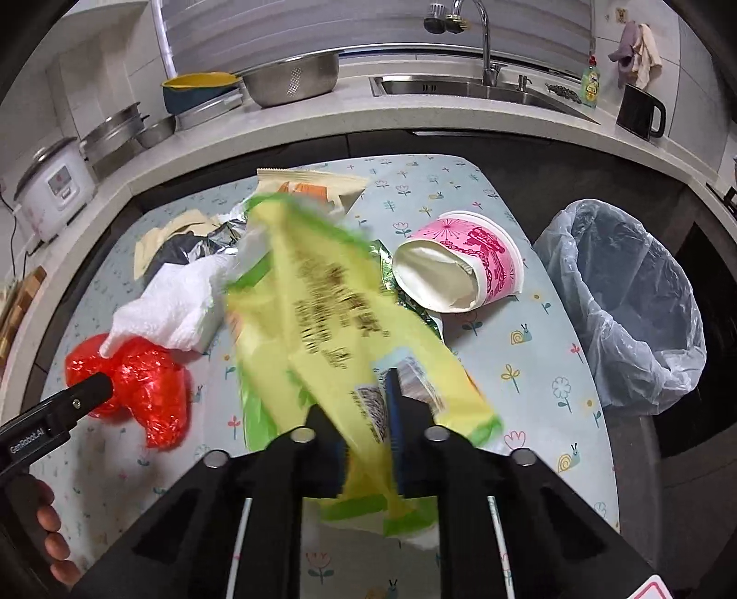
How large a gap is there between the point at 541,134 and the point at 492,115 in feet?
0.364

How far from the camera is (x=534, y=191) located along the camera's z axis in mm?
510

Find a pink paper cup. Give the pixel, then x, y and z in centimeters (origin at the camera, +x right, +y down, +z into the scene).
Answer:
(460, 272), at (4.9, -2.0, 14.7)

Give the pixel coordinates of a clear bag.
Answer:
[621, 300]

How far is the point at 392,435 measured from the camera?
0.079 meters

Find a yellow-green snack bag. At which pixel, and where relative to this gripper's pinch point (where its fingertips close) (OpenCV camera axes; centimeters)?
(322,314), offset (-2.0, -3.5, -1.8)

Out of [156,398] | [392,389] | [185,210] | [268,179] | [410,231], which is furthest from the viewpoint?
[185,210]

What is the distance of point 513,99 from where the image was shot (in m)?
0.656

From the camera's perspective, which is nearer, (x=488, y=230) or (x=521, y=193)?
(x=488, y=230)

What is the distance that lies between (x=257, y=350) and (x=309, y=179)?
161 millimetres

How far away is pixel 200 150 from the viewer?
40.2 centimetres

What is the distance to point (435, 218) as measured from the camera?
0.281 m

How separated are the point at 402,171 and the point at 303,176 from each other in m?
0.182

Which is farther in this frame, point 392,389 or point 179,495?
point 392,389

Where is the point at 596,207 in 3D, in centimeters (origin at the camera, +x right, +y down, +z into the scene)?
(28.8, -13.1, 26.1)

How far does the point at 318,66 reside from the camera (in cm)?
45.4

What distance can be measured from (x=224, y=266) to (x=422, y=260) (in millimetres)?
162

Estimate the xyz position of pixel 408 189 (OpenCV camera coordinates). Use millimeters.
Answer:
(46, -145, 322)

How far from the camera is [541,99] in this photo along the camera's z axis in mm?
587

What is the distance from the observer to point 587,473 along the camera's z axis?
121 millimetres
